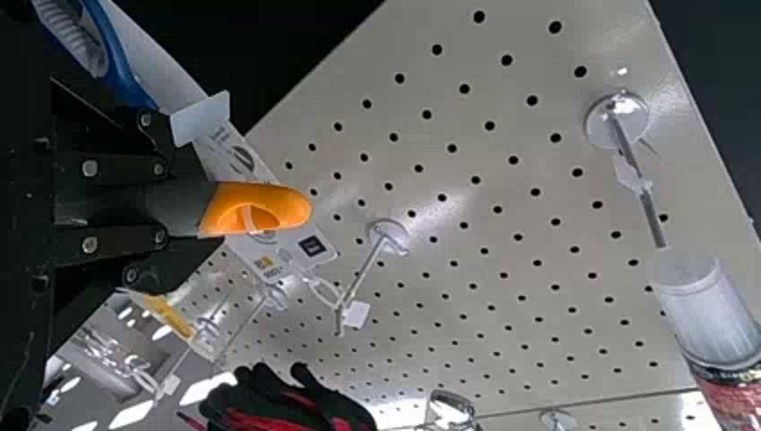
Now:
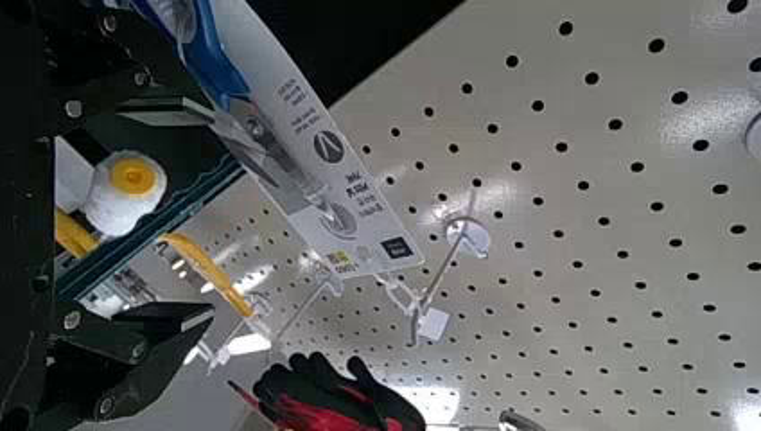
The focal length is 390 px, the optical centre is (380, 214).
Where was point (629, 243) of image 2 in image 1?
[520, 227]
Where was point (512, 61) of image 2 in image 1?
[400, 78]
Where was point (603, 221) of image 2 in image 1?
[497, 210]
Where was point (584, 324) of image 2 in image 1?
[500, 305]
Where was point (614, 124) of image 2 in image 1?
[489, 126]
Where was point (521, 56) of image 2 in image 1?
[406, 74]
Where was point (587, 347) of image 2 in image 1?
[507, 327]
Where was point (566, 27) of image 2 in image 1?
[437, 48]
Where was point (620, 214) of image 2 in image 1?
[508, 202]
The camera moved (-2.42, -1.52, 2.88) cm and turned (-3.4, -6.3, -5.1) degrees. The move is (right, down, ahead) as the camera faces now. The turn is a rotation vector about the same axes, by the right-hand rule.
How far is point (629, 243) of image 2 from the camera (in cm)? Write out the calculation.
Same point in image 1: (520, 227)
Lens distortion: small
With the camera's turn undone = (520, 227) rotated by (3.4, 6.3, 5.1) degrees = (570, 219)
Parallax in x = 570 − 629 = -59 px
Pixels from centre = 570 − 380 = 190 px
Depth = (focal length × move right − pixels from centre × move ahead) ÷ parallax = (390 × (-2.42) − 190 × 2.88) ÷ (-59) = (-943.8 − 547.2) ÷ (-59) = -1491 ÷ (-59) = 25.3 cm
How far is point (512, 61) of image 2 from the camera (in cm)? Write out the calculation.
Same point in image 1: (400, 78)
Lens distortion: small
With the camera's turn undone = (400, 78) rotated by (3.4, 6.3, 5.1) degrees = (458, 54)
Parallax in x = 458 − 512 = -54 px
Pixels from centre = 458 − 380 = 78 px
Depth = (focal length × move right − pixels from centre × move ahead) ÷ parallax = (390 × (-2.42) − 78 × 2.88) ÷ (-54) = (-943.8 − 224.64) ÷ (-54) = -1168.44 ÷ (-54) = 21.6 cm
